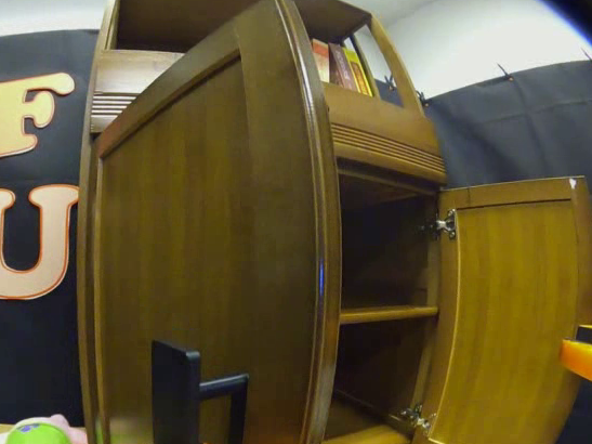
Does pixel <413, 382> fall at a range of less than 0.25m from the camera?
a) No
b) Yes
Answer: a)
Tell me: pixel <320, 112> or pixel <408, 92>, which is nearer the camera?
a) pixel <408, 92>
b) pixel <320, 112>
Answer: b)
How far does pixel <399, 128> lie from the point of view of this shot?
a) 0.332m
b) 0.566m
Answer: b)
How far away does pixel <253, 260> sit from the point where this was shot?
a) 0.154m
b) 0.097m
Answer: a)
